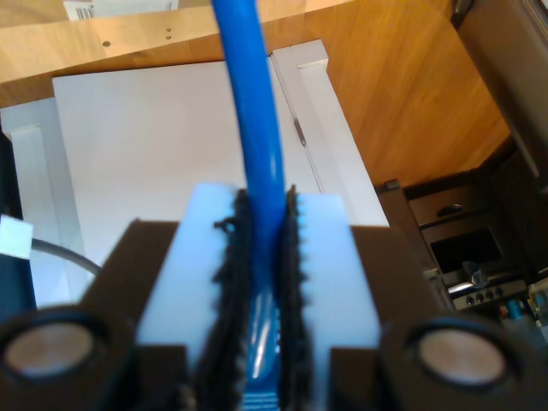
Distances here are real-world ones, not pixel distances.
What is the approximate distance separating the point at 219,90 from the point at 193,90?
96 millimetres

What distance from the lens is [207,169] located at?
177.3 cm

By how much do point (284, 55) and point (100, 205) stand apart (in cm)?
93.5

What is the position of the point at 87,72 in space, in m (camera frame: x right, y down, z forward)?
(-0.672, -0.459, 1.834)

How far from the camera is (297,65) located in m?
2.062

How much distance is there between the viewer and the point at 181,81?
189.1 cm

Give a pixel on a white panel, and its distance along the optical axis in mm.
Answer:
(155, 128), 1789 mm

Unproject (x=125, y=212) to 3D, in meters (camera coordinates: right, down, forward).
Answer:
(-0.486, 0.028, 1.643)

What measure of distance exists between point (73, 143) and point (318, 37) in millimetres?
1007

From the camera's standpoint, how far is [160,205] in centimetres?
167.9

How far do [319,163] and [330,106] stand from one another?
0.254 m

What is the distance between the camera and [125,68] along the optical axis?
1886 mm

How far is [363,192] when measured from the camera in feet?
6.258

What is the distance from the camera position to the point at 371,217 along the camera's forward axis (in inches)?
73.76

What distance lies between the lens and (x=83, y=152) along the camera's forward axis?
5.562 ft

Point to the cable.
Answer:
(253, 128)
